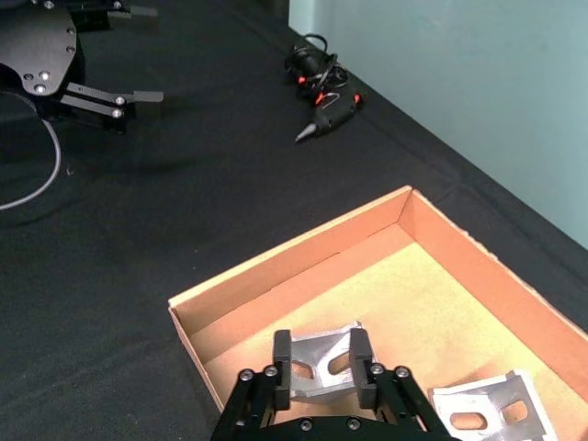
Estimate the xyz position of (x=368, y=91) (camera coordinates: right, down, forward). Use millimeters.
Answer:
(97, -167, 463)

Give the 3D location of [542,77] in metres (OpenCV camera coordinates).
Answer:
(0.375, -0.216, 0.539)

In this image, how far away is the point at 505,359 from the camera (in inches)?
9.55

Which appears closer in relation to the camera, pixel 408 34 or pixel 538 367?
pixel 538 367

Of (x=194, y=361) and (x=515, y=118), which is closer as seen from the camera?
(x=194, y=361)

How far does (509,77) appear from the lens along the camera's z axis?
580 mm

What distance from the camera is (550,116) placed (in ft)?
1.796

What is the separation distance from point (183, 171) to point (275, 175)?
0.084m

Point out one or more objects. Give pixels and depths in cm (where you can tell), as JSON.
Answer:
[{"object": "angle iron", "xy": [321, 367]}, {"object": "box", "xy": [294, 258], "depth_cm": 25.0}]

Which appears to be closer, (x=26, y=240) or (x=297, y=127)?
(x=26, y=240)

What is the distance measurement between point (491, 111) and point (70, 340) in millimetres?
683

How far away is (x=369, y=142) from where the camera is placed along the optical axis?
39.0cm

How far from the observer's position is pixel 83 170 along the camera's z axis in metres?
0.315

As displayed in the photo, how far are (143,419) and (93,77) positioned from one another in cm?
38.3

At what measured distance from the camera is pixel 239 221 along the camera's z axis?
11.71 inches

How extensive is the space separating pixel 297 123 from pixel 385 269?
19.9cm

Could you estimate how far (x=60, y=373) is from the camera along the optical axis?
207 mm

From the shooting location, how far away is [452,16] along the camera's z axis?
2.058 feet
